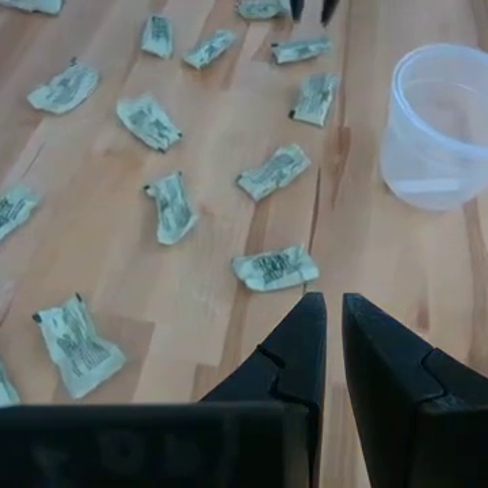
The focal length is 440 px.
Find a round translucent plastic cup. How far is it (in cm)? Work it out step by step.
Pixel: (468, 117)
Endpoints: (452, 208), (478, 50)
Apparent span = √((478 - 452)² + (208 - 50)²) = 160 px
Real span ≈ 11.4 cm
Distance = focal length × real span / apparent span = 440 × 11.4 / 160 = 31.4 cm
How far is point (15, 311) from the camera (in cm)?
26.1
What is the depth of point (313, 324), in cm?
8.5
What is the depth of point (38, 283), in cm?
27.2
